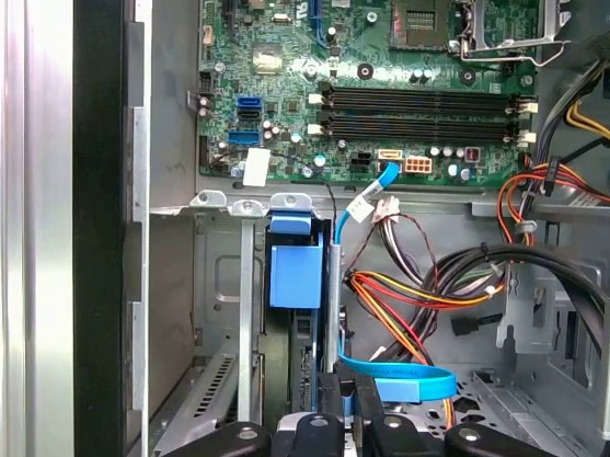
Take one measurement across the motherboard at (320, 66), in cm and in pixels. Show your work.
Actual size ≈ 24.4 cm
Edges: (199, 63), (535, 72)
Size in pixels = √((535 − 199)² + (72 − 63)²) = 336 px
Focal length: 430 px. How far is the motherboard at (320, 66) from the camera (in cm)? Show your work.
Distance = focal length × actual size / size in pixels = 430 × 24.4 / 336 = 31.2 cm
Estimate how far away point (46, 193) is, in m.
0.335
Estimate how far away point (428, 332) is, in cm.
29.0
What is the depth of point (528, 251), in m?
0.265
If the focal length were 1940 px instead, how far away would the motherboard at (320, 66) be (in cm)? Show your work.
Distance = focal length × actual size / size in pixels = 1940 × 24.4 / 336 = 140.9 cm
